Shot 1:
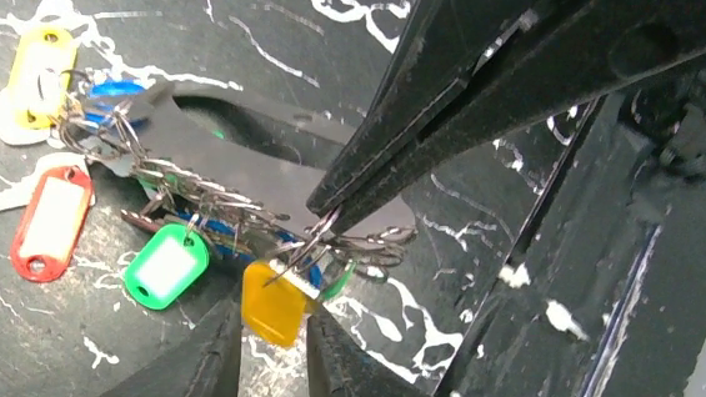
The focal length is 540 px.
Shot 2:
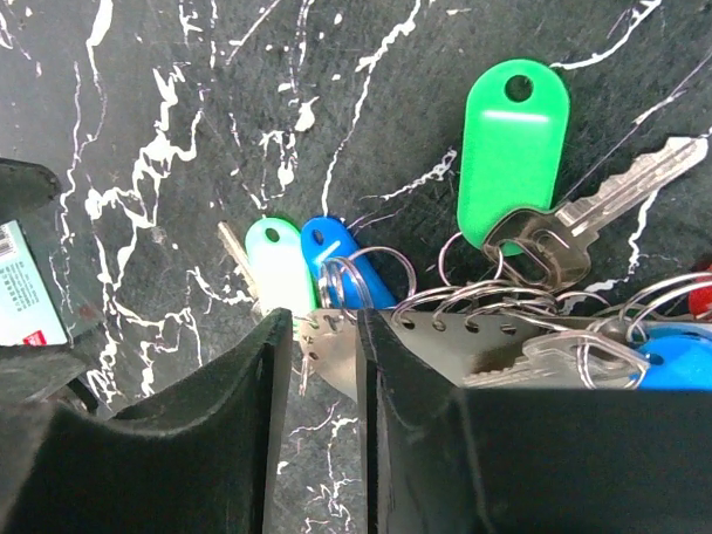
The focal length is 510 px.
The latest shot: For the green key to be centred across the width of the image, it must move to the left.
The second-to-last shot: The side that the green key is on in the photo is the left.
